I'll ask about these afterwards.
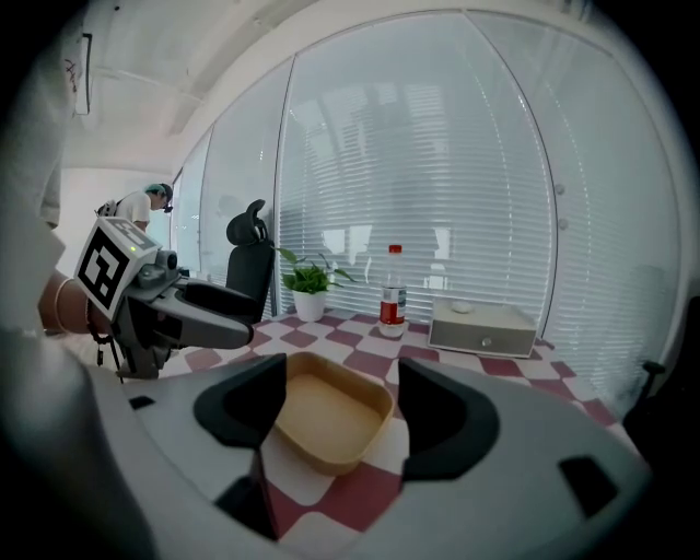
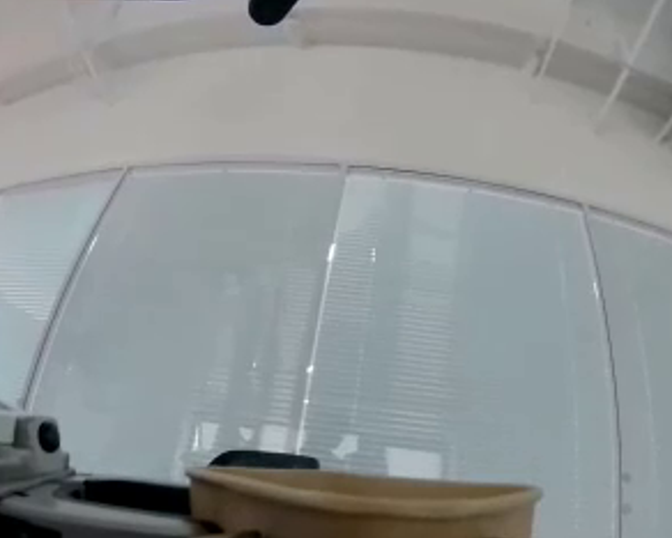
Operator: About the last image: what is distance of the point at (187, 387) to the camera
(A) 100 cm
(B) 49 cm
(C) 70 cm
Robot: A
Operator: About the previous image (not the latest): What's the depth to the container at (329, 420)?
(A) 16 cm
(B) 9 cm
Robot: A
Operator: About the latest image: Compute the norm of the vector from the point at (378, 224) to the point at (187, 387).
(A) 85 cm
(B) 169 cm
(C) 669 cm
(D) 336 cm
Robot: A
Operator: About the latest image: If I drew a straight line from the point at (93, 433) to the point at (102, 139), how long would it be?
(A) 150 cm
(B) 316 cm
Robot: A
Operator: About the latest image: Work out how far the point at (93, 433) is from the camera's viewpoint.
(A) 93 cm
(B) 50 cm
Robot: A
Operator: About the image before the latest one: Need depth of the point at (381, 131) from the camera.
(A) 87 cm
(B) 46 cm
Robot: B
